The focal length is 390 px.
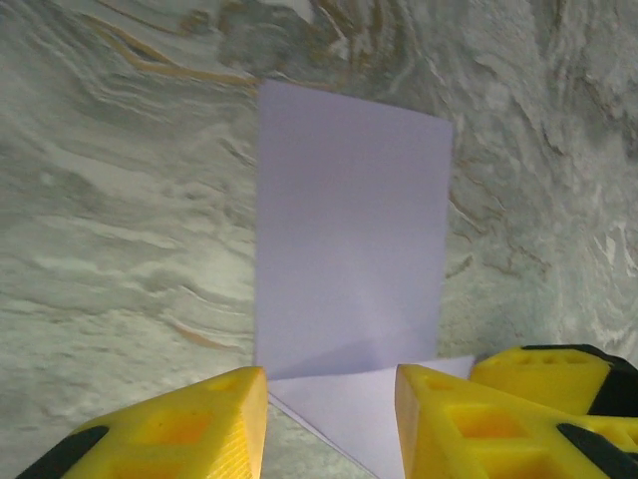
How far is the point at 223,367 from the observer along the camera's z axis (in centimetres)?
12.6

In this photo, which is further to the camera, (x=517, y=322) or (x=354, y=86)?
(x=517, y=322)

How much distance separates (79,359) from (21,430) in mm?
19

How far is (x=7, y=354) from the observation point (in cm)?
9.1

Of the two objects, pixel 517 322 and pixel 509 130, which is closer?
pixel 509 130

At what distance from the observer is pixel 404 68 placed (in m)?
0.160

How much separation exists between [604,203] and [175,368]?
356 mm

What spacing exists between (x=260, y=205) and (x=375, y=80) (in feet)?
0.226

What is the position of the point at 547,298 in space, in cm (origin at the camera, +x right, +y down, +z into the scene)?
(16.0, 4.2, 27.7)

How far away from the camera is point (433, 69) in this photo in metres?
0.171

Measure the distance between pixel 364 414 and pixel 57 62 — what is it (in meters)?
0.163

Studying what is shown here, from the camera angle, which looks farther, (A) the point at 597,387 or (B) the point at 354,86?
(A) the point at 597,387

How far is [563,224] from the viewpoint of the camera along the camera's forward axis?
0.911 ft

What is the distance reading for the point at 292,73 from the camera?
0.128 meters

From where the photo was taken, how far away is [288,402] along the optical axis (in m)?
0.144

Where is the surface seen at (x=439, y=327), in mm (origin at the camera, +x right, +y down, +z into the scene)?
(58, 44, 197)

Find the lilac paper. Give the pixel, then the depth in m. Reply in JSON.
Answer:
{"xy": [349, 231], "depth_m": 0.152}

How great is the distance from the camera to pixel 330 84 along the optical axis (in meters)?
0.138
